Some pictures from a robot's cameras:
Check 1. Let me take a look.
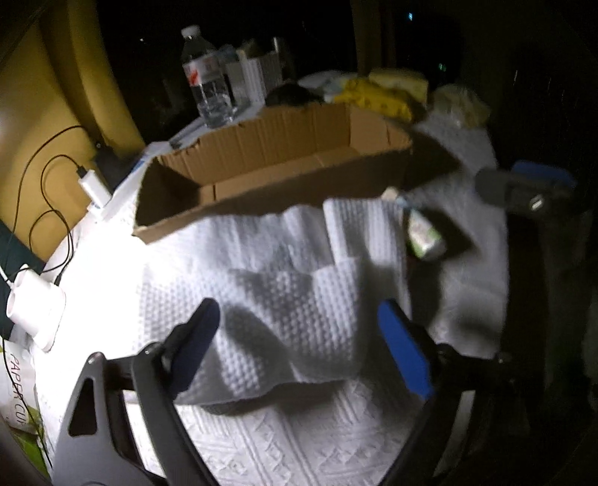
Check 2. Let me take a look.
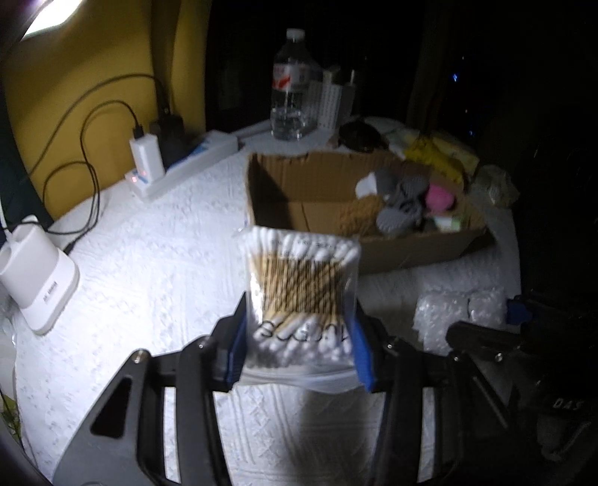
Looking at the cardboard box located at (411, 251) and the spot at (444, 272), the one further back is the spot at (444, 272).
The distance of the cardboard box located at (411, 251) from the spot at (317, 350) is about 0.149 m.
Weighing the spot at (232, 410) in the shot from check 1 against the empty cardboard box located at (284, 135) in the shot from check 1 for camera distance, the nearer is the spot at (232, 410) in the shot from check 1.
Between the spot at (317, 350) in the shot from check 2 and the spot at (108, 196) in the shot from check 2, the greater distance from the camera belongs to the spot at (108, 196) in the shot from check 2.
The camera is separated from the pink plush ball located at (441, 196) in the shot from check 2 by 0.243 m.
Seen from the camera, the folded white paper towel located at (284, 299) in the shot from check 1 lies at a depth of 0.121 m.
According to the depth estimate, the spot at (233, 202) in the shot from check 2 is 0.278 m from the camera.
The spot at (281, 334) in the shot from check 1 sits 0.111 m from the camera.
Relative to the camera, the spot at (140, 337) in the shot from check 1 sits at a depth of 0.093 m.
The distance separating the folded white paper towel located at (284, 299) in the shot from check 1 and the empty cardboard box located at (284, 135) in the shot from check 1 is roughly 0.217 m.
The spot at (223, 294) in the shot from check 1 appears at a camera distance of 0.116 m.
